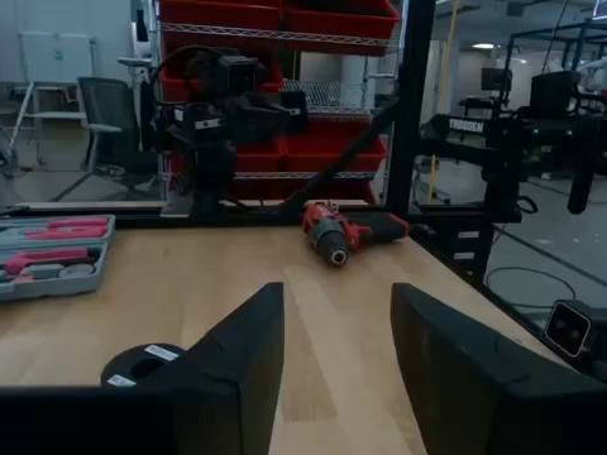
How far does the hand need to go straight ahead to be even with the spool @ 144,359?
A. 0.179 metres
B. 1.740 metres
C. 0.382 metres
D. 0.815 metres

A. 0.179 metres

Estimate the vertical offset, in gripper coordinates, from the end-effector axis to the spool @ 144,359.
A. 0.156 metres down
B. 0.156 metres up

A. 0.156 metres down

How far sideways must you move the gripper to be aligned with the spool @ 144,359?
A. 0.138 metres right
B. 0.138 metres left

B. 0.138 metres left

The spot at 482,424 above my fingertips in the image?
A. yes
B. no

B. no

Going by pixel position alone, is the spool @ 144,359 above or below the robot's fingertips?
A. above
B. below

B. below

